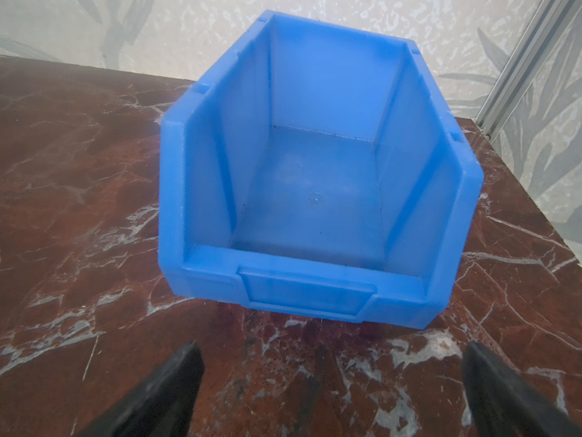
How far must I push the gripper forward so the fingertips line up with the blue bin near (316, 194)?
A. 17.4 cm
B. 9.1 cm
A.
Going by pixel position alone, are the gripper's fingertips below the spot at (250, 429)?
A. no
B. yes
A.
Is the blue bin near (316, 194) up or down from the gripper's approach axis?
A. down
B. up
A.
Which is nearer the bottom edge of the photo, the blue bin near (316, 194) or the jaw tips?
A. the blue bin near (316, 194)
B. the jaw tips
B.
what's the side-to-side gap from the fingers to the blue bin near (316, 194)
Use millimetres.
10 mm left
